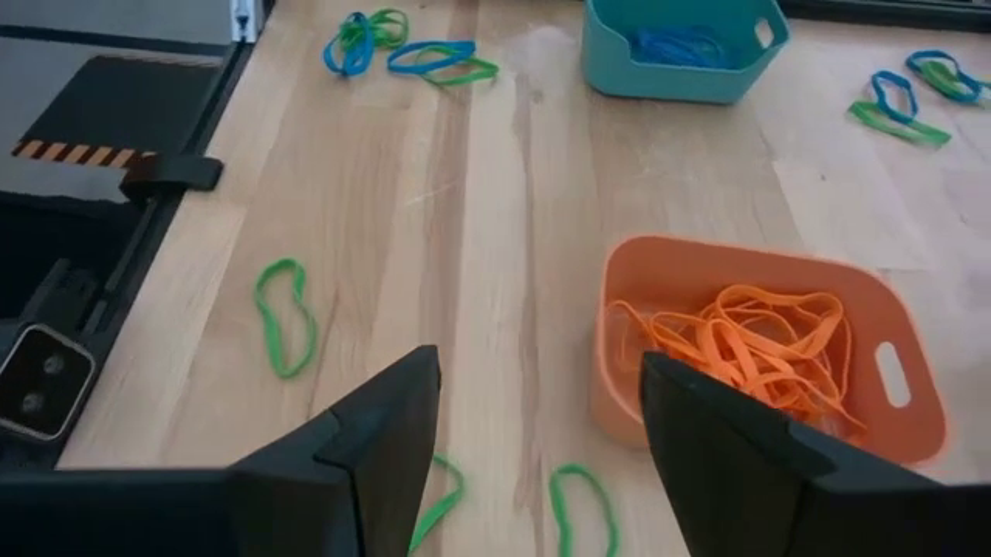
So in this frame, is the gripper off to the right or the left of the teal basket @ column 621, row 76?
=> left
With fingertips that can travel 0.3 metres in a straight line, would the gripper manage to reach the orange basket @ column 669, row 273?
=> yep
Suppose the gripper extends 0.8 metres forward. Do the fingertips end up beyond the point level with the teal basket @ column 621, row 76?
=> yep
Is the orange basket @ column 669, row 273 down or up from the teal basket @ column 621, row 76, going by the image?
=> down
